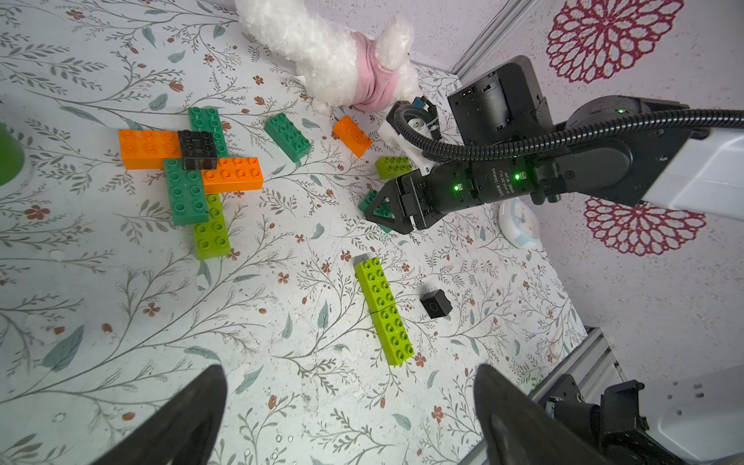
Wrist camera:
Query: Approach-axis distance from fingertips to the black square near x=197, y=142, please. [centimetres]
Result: 21.9 centimetres from the fingertips.
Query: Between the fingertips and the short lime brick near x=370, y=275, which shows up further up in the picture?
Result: In the picture, the short lime brick near x=370, y=275 appears further up.
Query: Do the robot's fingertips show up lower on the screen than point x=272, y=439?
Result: No.
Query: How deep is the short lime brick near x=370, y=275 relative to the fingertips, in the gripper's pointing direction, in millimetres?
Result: Roughly 224 millimetres.
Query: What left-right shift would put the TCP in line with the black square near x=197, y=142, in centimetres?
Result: Should be 16.2 centimetres to the left.
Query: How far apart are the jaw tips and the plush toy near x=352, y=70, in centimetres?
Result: approx 40.4 centimetres
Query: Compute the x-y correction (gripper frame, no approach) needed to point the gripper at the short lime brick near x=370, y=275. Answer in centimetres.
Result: The alignment correction needed for the short lime brick near x=370, y=275 in the gripper frame is 2.2 centimetres to the right and 12.1 centimetres down.
